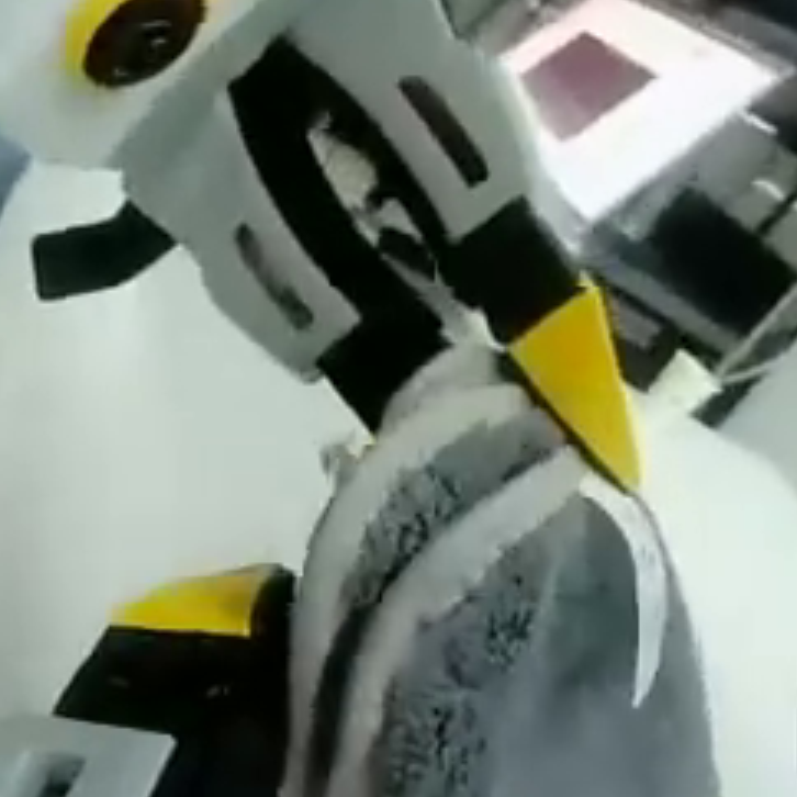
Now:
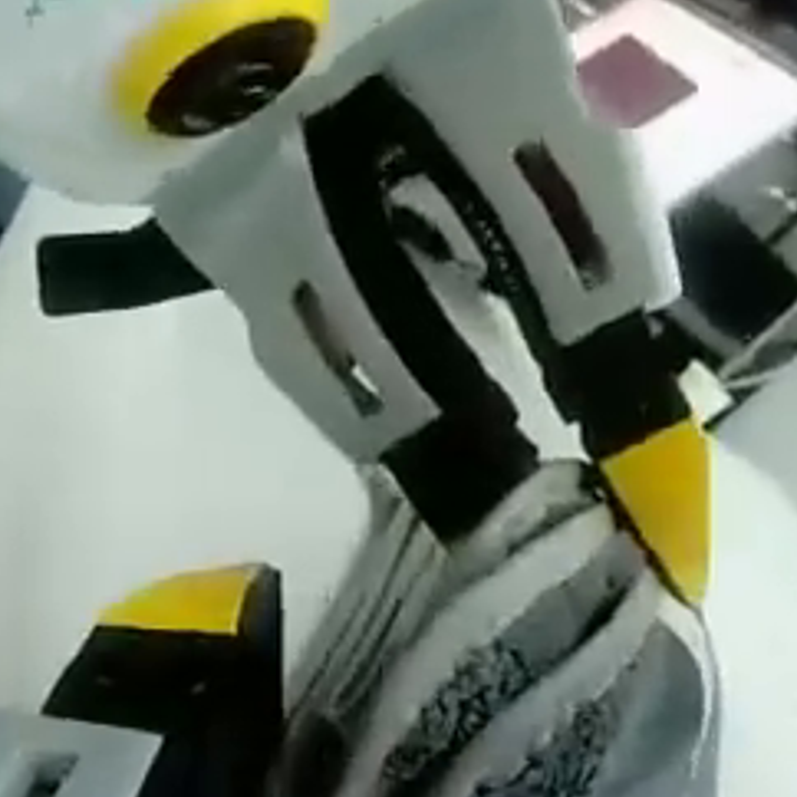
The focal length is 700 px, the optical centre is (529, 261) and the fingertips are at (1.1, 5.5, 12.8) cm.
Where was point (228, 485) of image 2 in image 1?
[220, 484]
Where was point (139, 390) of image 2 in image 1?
[127, 383]
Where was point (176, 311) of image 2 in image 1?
[151, 286]
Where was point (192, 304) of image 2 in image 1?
[163, 274]
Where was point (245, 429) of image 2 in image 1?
[230, 429]
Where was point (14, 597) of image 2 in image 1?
[13, 597]
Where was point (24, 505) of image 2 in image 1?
[21, 504]
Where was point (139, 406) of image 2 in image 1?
[128, 402]
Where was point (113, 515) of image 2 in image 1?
[110, 516]
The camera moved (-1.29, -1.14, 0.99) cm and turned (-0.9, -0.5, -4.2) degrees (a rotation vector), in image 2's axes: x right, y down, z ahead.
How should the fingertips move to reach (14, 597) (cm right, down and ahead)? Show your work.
In image 1: (13, 597)
Lens distortion: too large to triangulate
Depth ≈ 14.0 cm
Right of the camera ≈ -14.6 cm
Down from the camera ≈ 9.5 cm
Offset = (right, down, depth) - fingertips = (-14.6, 9.5, 14.0) - (1.1, 5.5, 12.8) = (-15.7, 4.0, 1.2) cm
Would closing now pinch that exact spot? no
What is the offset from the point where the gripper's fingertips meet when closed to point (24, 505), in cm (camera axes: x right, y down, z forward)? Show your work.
In image 1: (21, 504)
Lens distortion: too large to triangulate
Depth ≈ 16.6 cm
Right of the camera ≈ -15.8 cm
Down from the camera ≈ 7.6 cm
Offset = (right, down, depth) - fingertips = (-15.8, 7.6, 16.6) - (1.1, 5.5, 12.8) = (-16.9, 2.1, 3.8) cm
Would closing now pinch that exact spot? no
